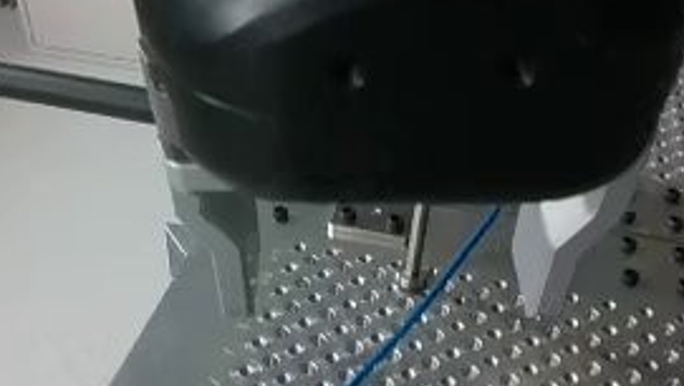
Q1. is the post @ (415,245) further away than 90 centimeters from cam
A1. No

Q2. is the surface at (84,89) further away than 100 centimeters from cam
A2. No

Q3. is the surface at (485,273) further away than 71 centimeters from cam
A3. No

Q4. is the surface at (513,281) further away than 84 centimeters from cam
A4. No

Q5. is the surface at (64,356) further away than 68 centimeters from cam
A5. Yes

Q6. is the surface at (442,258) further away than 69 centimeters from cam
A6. No

